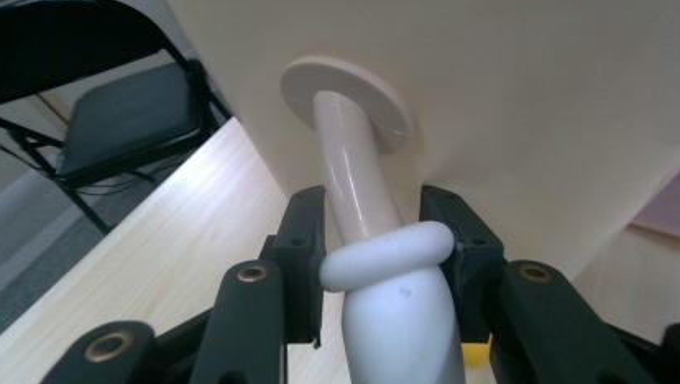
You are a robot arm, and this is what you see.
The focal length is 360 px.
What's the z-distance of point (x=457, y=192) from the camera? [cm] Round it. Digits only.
12
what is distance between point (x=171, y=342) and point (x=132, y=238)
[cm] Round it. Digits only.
35
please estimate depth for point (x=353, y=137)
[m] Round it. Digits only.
0.10
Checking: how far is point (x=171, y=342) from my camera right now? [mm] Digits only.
63
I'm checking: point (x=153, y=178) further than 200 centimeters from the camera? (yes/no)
no
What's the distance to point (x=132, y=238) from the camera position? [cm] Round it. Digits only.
36
